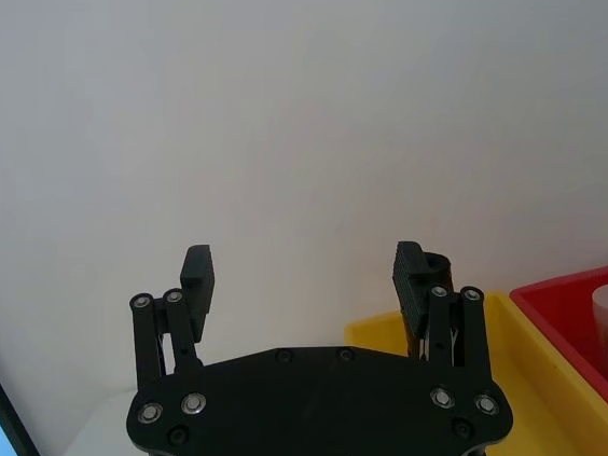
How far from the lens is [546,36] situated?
1.438 ft

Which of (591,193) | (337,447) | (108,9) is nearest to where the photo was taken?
(337,447)

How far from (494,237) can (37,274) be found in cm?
55.4

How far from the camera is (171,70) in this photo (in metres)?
0.436

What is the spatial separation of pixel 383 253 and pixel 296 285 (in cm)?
11.0

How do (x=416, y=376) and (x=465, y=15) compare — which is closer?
(x=416, y=376)

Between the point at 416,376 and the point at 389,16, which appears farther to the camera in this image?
the point at 389,16

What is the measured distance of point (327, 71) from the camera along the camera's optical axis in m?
0.441

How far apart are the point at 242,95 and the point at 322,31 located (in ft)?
0.344

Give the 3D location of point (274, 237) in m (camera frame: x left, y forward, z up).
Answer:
(0.035, 0.500, -0.011)

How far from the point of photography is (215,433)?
98mm

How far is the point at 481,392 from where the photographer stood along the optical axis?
0.109m

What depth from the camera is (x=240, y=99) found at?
44.8 cm

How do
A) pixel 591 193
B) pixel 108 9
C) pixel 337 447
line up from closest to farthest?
1. pixel 337 447
2. pixel 108 9
3. pixel 591 193

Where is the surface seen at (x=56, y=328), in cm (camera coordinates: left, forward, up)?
(30.9, 51.8, -12.5)

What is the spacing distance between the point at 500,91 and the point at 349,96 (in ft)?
0.538

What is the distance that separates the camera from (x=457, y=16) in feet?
1.403

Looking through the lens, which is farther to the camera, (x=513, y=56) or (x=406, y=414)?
(x=513, y=56)

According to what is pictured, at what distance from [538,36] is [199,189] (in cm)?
39.4

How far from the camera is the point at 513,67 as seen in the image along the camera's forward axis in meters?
0.450

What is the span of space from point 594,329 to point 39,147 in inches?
25.00

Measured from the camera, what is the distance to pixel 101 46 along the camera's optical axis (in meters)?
0.427

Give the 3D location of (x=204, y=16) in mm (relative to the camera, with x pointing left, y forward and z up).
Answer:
(100, 418, 213)
